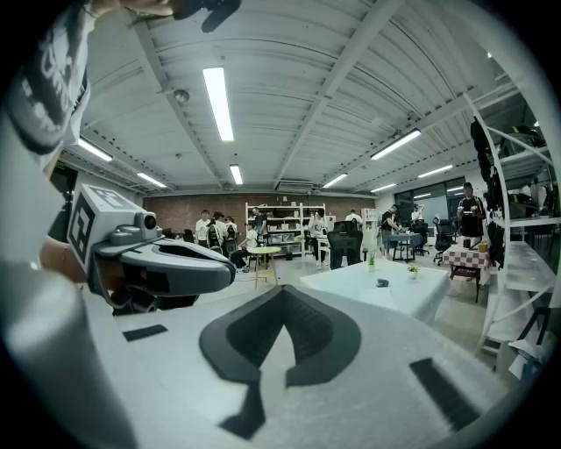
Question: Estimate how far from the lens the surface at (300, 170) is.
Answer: 4.2 m

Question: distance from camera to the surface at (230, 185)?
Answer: 5.0 m

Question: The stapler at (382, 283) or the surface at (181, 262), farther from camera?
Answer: the stapler at (382, 283)

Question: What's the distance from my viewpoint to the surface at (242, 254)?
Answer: 3.2 m

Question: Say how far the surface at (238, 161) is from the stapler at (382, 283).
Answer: 3.9 m

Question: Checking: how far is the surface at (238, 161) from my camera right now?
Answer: 3.4 m

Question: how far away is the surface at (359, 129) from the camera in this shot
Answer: 2.1 m

